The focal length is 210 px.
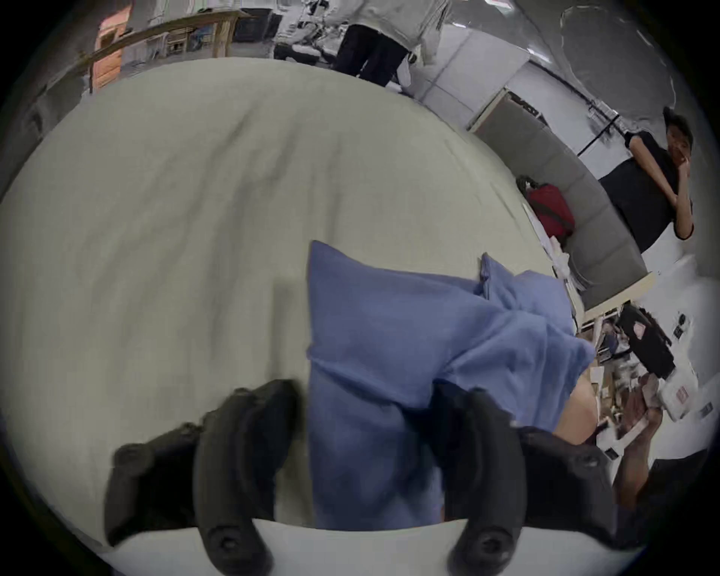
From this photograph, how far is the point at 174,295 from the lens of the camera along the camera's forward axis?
0.326ft

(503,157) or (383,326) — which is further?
(503,157)

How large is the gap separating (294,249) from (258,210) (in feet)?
0.155

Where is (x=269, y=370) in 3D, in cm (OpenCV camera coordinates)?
(-5.2, 4.7, 10.9)

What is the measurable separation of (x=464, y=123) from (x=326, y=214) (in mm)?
3074

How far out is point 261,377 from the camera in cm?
10.6

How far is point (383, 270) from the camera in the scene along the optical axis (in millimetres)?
171

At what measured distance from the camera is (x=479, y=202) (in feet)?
1.245

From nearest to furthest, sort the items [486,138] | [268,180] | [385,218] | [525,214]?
[268,180] < [385,218] < [525,214] < [486,138]

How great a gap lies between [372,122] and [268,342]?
434 millimetres

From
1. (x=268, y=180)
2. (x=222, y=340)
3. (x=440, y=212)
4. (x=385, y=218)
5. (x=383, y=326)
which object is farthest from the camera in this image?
(x=440, y=212)

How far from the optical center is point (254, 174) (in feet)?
0.532

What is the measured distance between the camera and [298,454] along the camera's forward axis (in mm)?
93

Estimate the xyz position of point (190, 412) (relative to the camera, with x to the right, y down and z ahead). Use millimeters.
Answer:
(-94, 69, 79)

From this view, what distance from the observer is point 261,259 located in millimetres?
135

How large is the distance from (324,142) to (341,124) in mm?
93

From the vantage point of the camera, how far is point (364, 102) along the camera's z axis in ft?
1.326

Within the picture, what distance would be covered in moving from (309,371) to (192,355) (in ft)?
0.232

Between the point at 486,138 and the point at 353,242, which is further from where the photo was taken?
the point at 486,138

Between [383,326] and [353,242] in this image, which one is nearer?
[383,326]

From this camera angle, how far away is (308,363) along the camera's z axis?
4.74 inches

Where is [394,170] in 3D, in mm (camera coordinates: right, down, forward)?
(48, -166, 267)

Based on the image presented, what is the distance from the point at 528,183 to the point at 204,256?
43.84 inches
